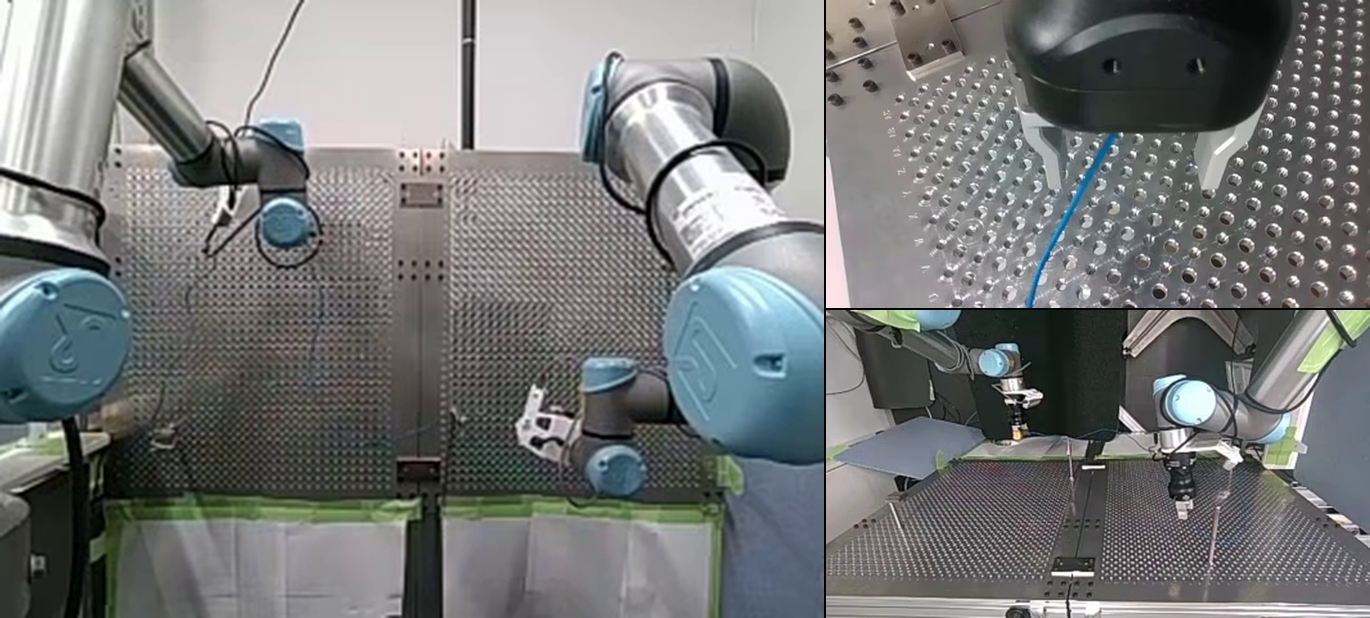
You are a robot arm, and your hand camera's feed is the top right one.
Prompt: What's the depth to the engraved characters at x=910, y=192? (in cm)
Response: Measured from the camera, the engraved characters at x=910, y=192 is 27.6 cm away.

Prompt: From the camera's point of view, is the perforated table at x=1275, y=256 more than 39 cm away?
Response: Nope

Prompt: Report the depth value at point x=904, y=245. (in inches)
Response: Relative to the camera, point x=904, y=245 sits at a depth of 10.1 in.

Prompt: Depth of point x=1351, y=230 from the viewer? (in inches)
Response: Point x=1351, y=230 lies at roughly 9.3 in from the camera.

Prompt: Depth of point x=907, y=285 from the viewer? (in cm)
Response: The camera sees point x=907, y=285 at a depth of 24.4 cm.

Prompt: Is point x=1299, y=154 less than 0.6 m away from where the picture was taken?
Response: Yep

